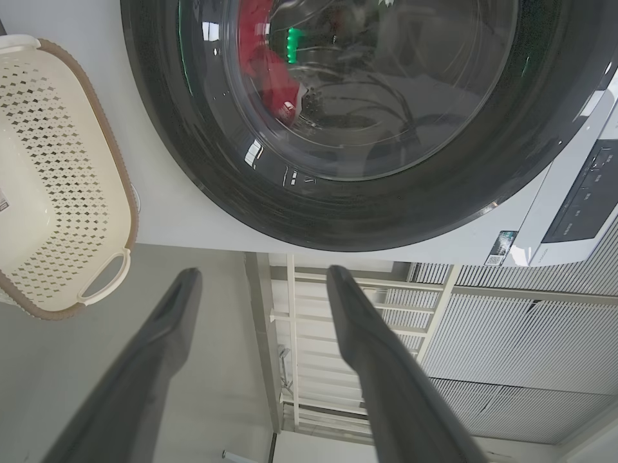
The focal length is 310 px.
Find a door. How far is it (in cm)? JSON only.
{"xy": [172, 128], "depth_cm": 39.6}
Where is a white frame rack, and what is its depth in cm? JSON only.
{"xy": [293, 334], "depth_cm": 215.7}
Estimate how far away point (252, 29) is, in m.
0.400
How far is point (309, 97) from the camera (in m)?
0.465
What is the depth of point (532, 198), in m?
0.415
